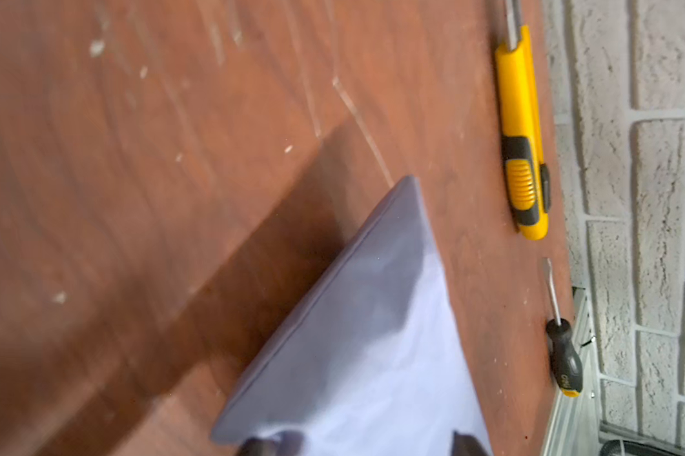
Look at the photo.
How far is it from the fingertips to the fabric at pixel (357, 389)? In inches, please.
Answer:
0.5
